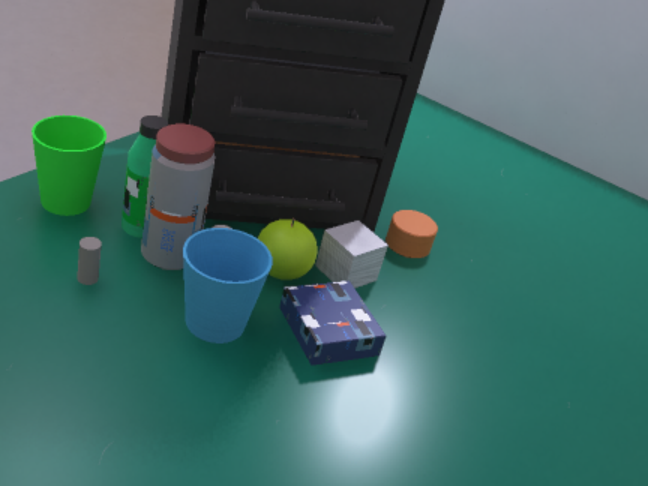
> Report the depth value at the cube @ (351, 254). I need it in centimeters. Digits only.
89.3
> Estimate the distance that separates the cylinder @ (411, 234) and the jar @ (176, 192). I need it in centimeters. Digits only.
30.7
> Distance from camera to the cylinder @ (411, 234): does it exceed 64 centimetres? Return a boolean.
True
